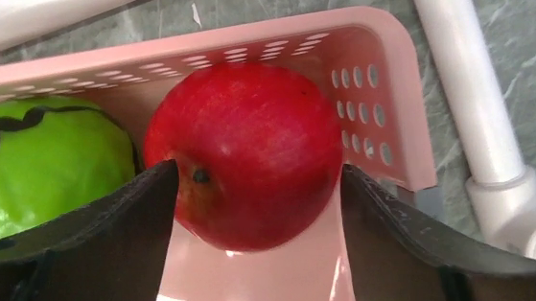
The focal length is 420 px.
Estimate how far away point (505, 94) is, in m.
0.229
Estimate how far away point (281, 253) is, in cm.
22.3
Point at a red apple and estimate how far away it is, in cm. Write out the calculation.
Position in the image: (244, 123)
Edge pixels: (203, 69), (295, 236)
Size in the image = √((295 - 203)² + (236 - 69)²) = 191 px
Actual size ≈ 7.1 cm
Distance = focal length · actual size / size in the image = 420 · 7.1 / 191 = 15.6 cm
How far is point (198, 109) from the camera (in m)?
0.146
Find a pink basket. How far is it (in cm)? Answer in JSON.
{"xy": [267, 300], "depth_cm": 22.5}
